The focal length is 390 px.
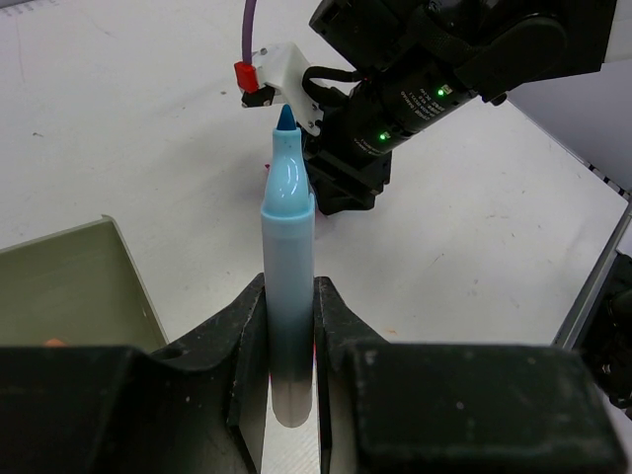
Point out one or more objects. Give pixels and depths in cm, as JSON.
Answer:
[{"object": "uncapped light blue highlighter", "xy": [287, 228], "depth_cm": 10.1}, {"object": "olive-green drawer tray", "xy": [70, 286], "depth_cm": 27.5}]

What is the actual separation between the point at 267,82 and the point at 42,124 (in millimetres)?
264

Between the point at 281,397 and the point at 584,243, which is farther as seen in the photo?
the point at 584,243

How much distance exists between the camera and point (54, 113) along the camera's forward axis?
1.334 ft

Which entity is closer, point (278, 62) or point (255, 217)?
point (278, 62)

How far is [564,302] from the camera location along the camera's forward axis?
0.464m

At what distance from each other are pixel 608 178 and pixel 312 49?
529mm

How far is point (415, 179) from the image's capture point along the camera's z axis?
1.617 feet

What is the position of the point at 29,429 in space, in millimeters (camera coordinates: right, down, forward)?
(-22, 15, 30)

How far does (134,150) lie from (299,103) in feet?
0.668

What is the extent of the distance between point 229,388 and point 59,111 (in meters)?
0.457

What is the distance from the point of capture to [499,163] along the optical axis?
55.0 cm

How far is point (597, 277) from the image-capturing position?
49.6 cm

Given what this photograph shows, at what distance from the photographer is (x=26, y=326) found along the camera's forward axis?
0.872 feet

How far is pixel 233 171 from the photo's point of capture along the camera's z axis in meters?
0.429

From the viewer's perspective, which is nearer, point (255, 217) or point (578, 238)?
point (255, 217)

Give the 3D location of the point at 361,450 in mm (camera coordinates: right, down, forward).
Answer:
(4, 16, 29)

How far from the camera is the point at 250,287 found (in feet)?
0.418
